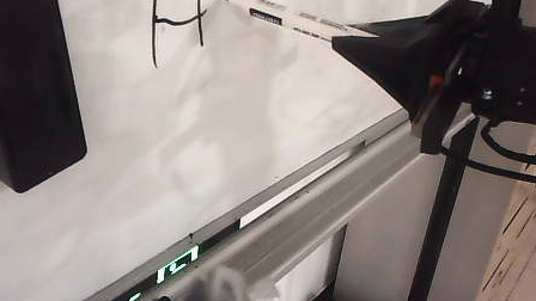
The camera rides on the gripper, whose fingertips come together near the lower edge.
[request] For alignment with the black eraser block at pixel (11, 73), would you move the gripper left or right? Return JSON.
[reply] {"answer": "left"}
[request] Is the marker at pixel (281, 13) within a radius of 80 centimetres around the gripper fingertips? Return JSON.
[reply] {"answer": true}
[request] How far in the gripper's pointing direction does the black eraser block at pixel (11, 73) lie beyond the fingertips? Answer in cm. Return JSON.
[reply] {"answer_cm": 18.3}
